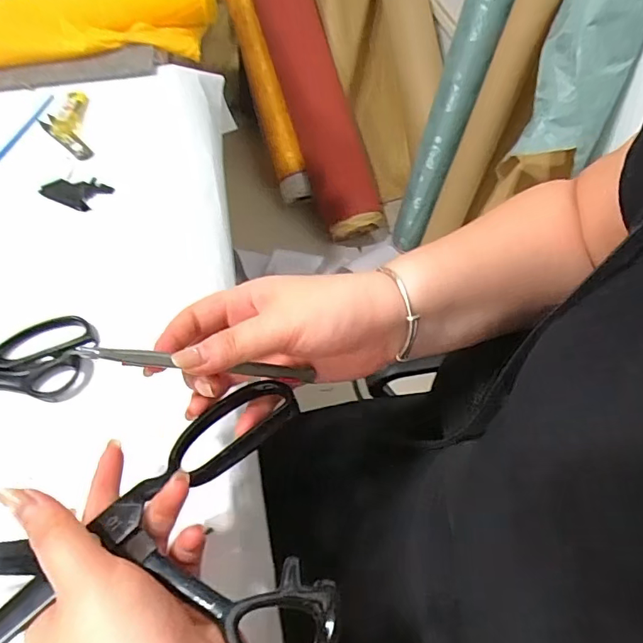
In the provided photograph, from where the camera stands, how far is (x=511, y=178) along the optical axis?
107.6 cm

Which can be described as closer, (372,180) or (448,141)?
(448,141)

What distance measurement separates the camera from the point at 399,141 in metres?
1.497

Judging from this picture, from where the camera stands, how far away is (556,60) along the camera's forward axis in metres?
0.776

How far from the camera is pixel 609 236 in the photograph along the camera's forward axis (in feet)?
1.025

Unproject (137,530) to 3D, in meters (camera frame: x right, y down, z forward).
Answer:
(-0.095, 0.108, 0.253)

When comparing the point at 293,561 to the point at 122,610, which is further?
the point at 293,561

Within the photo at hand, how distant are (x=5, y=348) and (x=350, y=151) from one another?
1.190m

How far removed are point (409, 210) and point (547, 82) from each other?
52.0 centimetres

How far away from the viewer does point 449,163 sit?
1143 millimetres

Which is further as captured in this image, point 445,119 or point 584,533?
point 445,119

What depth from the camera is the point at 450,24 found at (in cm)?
136.1

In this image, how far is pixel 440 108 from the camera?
3.446 feet

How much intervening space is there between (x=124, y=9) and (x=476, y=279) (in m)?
0.656

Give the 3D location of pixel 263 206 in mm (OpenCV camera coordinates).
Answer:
(-166, -332, 1413)

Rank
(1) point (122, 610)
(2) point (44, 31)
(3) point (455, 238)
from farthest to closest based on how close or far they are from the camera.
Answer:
(2) point (44, 31)
(3) point (455, 238)
(1) point (122, 610)

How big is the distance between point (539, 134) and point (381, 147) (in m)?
0.696

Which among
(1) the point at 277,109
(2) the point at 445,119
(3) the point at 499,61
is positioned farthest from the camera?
(1) the point at 277,109

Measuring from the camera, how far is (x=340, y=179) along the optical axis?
1.467 meters

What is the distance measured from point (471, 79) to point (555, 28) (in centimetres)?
24.6

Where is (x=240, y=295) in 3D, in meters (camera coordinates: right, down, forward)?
(-0.052, -0.017, 0.313)

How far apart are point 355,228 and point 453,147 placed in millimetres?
324

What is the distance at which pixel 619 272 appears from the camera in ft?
0.786
